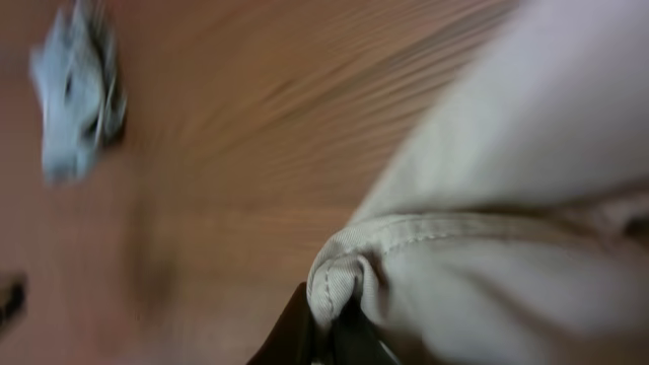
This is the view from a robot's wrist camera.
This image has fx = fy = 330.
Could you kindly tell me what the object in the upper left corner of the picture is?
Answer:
It looks like a crumpled light blue piece of cloth.
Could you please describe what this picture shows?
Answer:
A blurry close-up shows dark gripper fingers at the bottom edge pinching a large off-white piece of stitched fabric above a brown wooden surface, with a small crumpled light blue cloth lying in the upper left.
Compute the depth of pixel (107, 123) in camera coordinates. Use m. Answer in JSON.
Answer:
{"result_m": 0.494}
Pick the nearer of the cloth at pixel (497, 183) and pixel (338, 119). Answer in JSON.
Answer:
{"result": "cloth at pixel (497, 183)"}
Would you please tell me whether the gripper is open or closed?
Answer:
The gripper is closed on the edge of the fabric.
